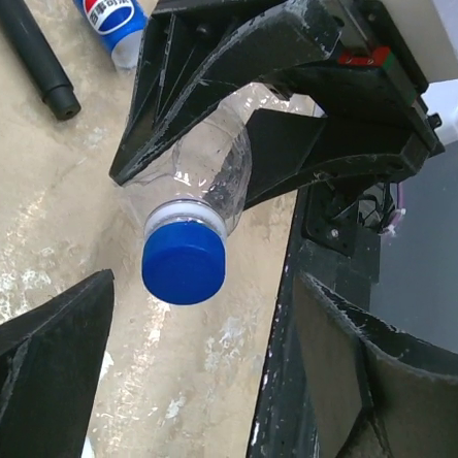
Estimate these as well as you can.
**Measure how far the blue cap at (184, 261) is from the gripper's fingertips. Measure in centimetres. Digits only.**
1.6

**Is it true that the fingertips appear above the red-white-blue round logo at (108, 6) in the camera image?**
no

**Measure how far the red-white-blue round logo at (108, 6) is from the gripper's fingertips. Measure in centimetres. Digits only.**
33.5

